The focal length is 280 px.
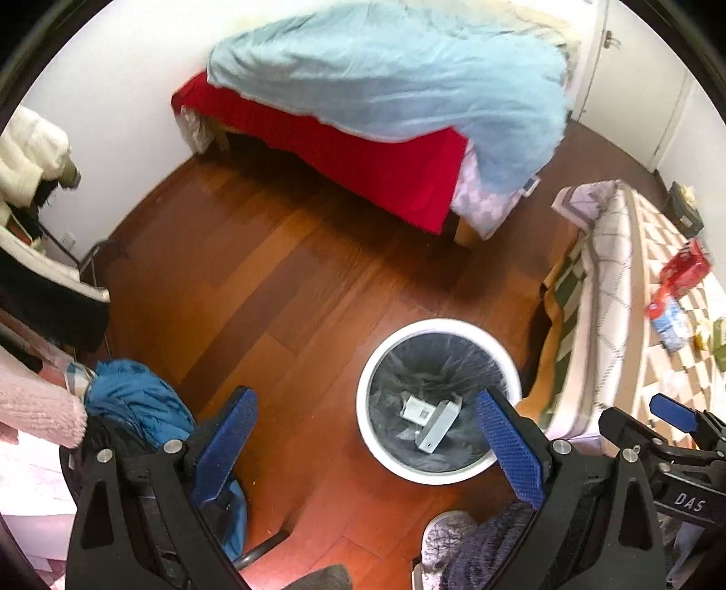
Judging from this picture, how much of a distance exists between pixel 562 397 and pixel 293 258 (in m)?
0.79

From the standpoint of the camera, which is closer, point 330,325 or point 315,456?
point 315,456

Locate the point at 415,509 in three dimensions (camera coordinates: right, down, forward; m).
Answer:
(0.120, 0.467, 0.513)

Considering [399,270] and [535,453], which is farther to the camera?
[399,270]

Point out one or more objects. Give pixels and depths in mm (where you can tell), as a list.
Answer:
- round white trash bin (370, 386): 395 mm
- bed (386, 150): 623 mm
- shoe (443, 545)
- blue garment (136, 400): 434 mm

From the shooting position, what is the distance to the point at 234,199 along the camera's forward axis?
1.01 meters

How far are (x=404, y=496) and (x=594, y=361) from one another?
0.50m

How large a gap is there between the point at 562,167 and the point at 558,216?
1.626ft

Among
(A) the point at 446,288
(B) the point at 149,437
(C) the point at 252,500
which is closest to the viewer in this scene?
(B) the point at 149,437

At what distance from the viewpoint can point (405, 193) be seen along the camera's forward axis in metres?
0.70

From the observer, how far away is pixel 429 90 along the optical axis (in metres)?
0.40

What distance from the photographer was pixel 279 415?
2.078 feet

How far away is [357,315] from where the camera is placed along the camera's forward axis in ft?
2.45

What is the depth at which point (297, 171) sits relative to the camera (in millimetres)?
1060

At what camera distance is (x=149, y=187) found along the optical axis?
3.439ft

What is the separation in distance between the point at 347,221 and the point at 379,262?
0.666 feet

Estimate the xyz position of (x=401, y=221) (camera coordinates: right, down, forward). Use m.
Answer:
(0.124, -0.288, 0.890)

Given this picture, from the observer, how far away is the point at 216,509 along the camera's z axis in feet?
1.22
